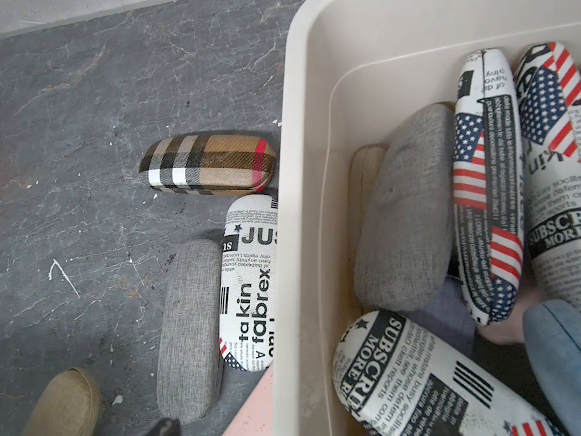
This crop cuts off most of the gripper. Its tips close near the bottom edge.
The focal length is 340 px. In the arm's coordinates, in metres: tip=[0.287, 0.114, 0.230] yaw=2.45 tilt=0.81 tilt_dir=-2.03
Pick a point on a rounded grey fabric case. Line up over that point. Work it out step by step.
Rounded grey fabric case: pixel (191, 365)
Where the gripper would land: (348, 405)
Error right in the picture ≈ -0.157 m
Error up in the picture ≈ 0.017 m
Picture right, in the arm's axes = (cos(yaw), sin(yaw)) = (cos(2.45), sin(2.45)) = (-0.770, 0.638)
Picture up, in the arm's axes = (-sin(yaw), cos(yaw)) = (-0.638, -0.770)
Move = error right × picture right + error up × picture up = -0.157 × (-0.770, 0.638) + 0.017 × (-0.638, -0.770) = (0.110, -0.113) m
New position = tip + move = (0.287, 0.114) + (0.110, -0.113) = (0.397, 0.001) m
Length of the move = √(0.110² + (-0.113)²) = 0.158 m
Already lined up (within 0.02 m)? 0.158 ≥ 0.02, so no
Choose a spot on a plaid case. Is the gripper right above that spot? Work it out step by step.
Plaid case: pixel (221, 165)
Where the gripper would land: (348, 405)
Error right in the picture ≈ -0.140 m
Error up in the picture ≈ 0.202 m
Picture right, in the arm's axes = (cos(yaw), sin(yaw)) = (cos(2.45), sin(2.45)) = (-0.770, 0.638)
Picture up, in the arm's axes = (-sin(yaw), cos(yaw)) = (-0.638, -0.770)
Move = error right × picture right + error up × picture up = -0.140 × (-0.770, 0.638) + 0.202 × (-0.638, -0.770) = (-0.021, -0.245) m
New position = tip + move = (0.287, 0.114) + (-0.021, -0.245) = (0.266, -0.131) m
Length of the move = √((-0.021)² + (-0.245)²) = 0.246 m
Lined up (within 0.02 m)? 0.246 ≥ 0.02, so no
